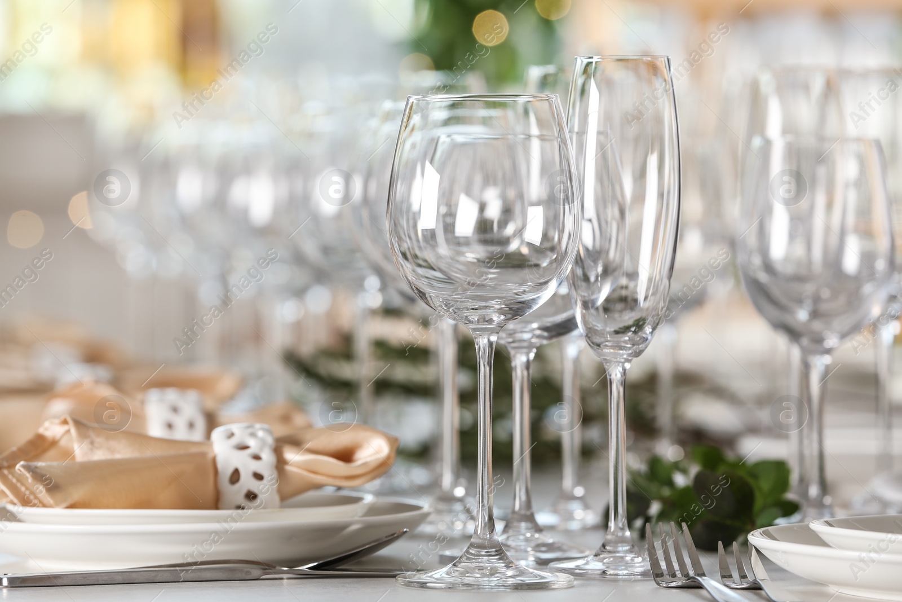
From the camera's viewpoint, the closer of the beige napkin @ (135, 420) and the eucalyptus sprig @ (712, 493) is the eucalyptus sprig.
The estimated distance from the perforated napkin ring @ (246, 466) to the beige napkin @ (135, 420) is 16.2 centimeters.
Comparing the perforated napkin ring @ (246, 466) with the spot at pixel (3, 414), the object at greater depth is the spot at pixel (3, 414).
The depth of the glass base @ (485, 574) is 71.0 centimeters.
The distance from the camera to the glass stem @ (485, 445) is 72.6 centimeters.
The camera is separated from the spot at pixel (548, 79) by 93.4 centimeters.
The camera is separated from the spot at pixel (864, 146) by 92.4 centimeters.
The scene depth at the spot at pixel (619, 271) is 75.0 centimeters.
